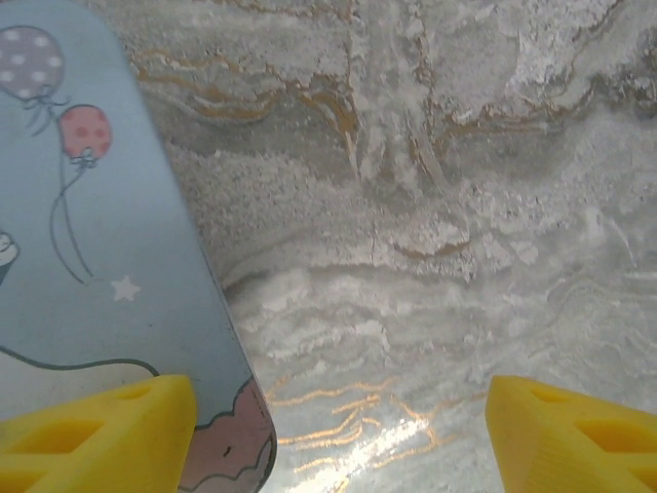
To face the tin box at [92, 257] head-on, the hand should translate 56 mm to the left and 31 mm up.
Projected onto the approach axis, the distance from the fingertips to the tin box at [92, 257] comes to 11 mm.
